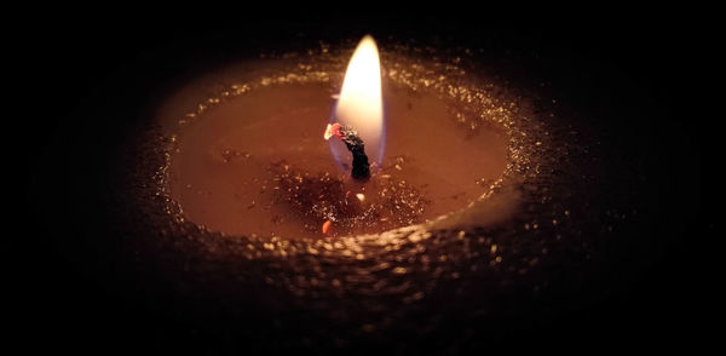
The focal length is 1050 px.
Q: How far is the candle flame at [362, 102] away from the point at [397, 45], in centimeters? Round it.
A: about 2 centimeters
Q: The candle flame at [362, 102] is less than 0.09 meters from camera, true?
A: no
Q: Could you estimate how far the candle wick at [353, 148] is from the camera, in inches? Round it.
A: about 6 inches
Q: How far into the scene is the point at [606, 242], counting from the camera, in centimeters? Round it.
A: about 13 centimeters
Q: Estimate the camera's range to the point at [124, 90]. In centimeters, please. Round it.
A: about 16 centimeters
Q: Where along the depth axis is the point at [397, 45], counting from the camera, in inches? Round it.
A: about 7 inches
